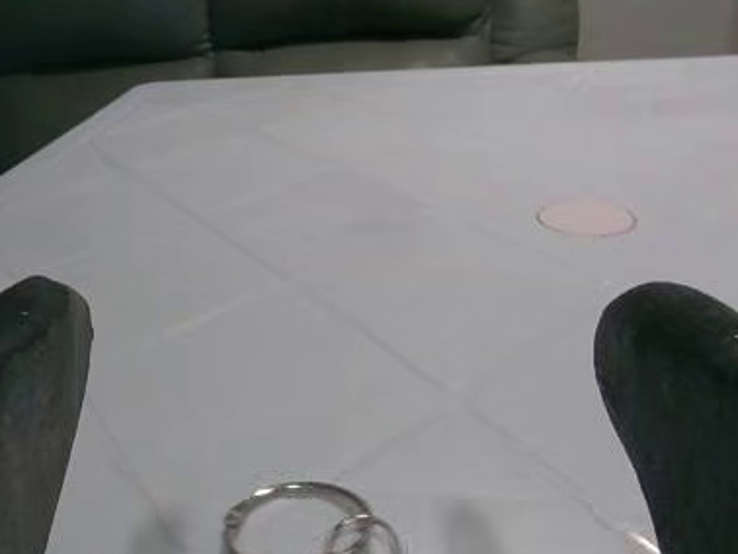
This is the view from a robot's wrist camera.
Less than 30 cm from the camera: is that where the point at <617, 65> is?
No.
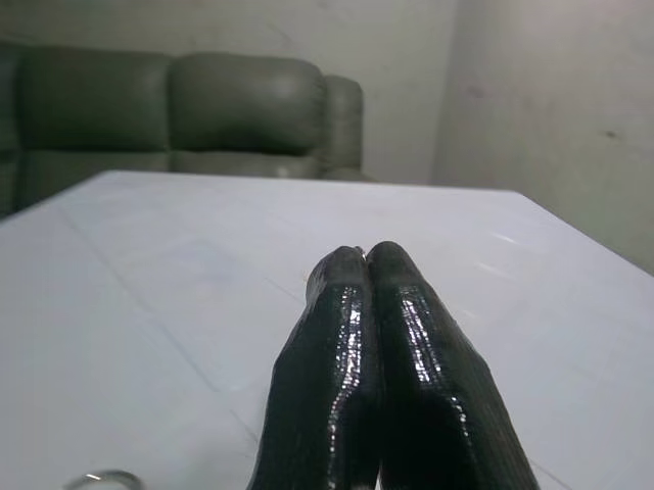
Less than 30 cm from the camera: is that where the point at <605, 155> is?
No.
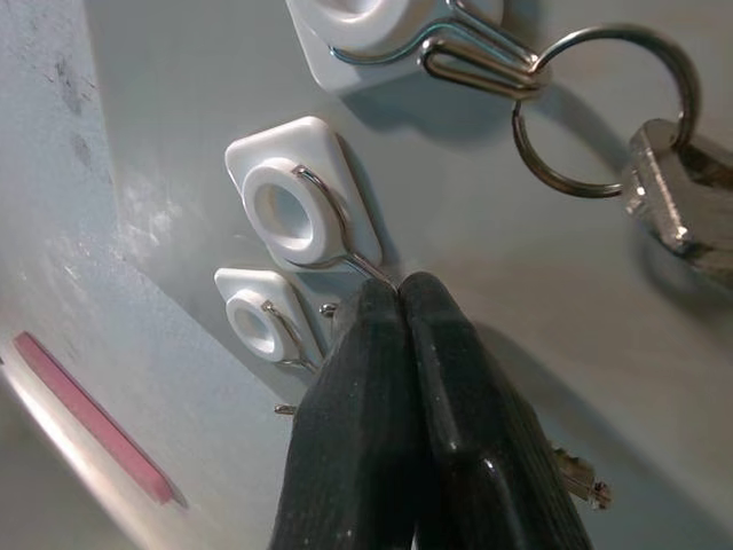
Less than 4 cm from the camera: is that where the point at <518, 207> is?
No.
